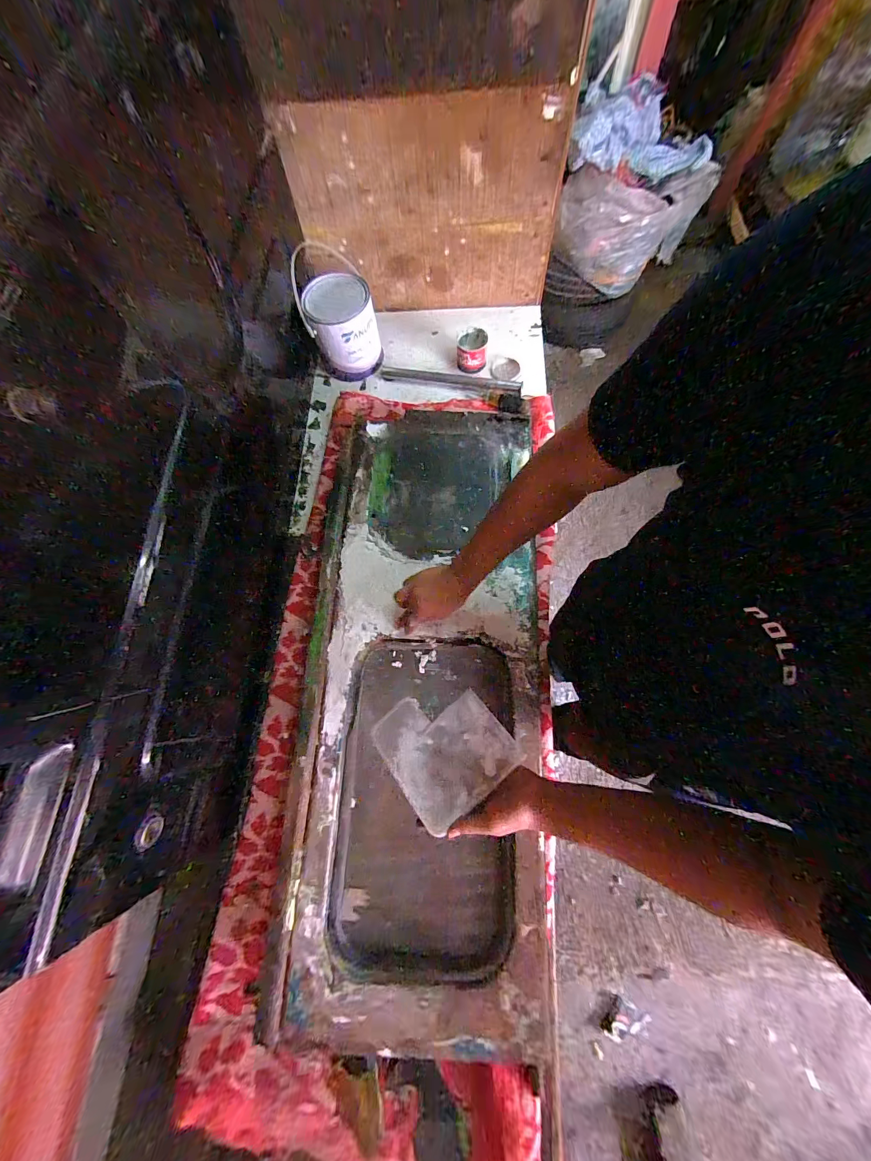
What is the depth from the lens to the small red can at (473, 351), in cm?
85.9
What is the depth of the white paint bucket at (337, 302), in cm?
84.1
